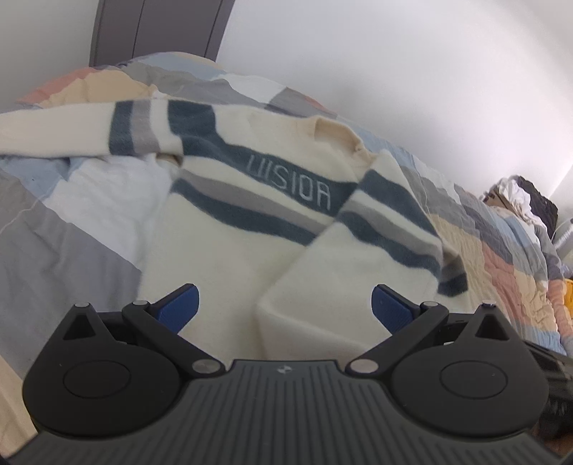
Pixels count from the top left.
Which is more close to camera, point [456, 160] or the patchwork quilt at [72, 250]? The patchwork quilt at [72, 250].
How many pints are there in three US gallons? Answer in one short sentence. There are 24 pints in three US gallons.
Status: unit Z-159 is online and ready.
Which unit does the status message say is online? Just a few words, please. Unit Z-159
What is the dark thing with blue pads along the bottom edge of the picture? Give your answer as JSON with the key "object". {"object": "robot gripper"}
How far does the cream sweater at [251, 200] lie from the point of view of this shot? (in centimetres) Roughly 31 centimetres.
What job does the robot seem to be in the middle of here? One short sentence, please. It seems to be folding a sweater laid out on a bed.
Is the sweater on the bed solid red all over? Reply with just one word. No
